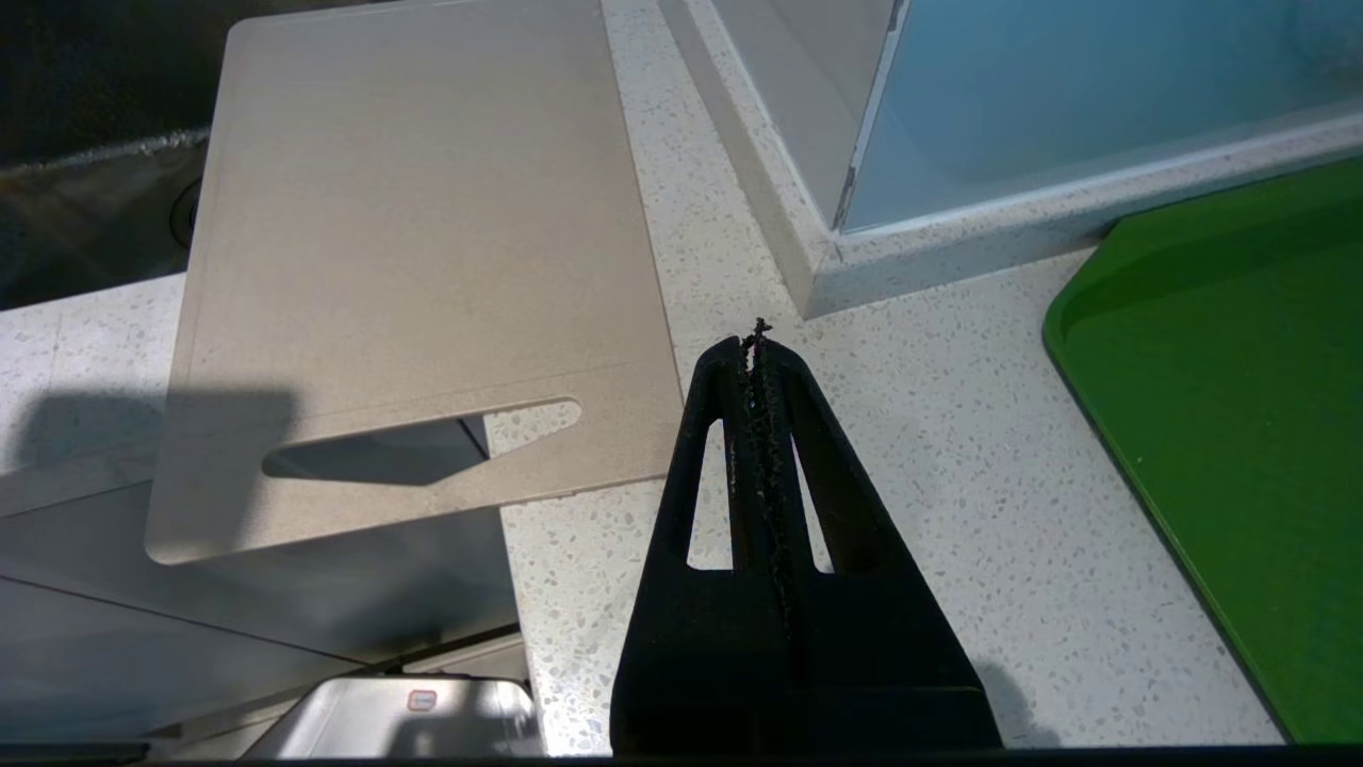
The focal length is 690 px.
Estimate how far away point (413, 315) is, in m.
0.38
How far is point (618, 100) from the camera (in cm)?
44.3
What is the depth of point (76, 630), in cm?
54.8
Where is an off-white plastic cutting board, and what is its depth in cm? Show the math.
Pixel: (426, 246)
Edge pixels: (183, 297), (643, 215)
Apparent size = sqrt((643 - 183)^2 + (297 - 215)^2) = 467 px
Physical size ≈ 26.8 cm
Depth = focal length * physical size / apparent size = 690 * 26.8 / 467 = 39.6 cm
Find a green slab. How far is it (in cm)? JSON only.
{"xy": [1236, 405], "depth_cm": 33.6}
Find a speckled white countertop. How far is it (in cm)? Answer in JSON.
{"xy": [936, 446], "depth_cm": 32.8}
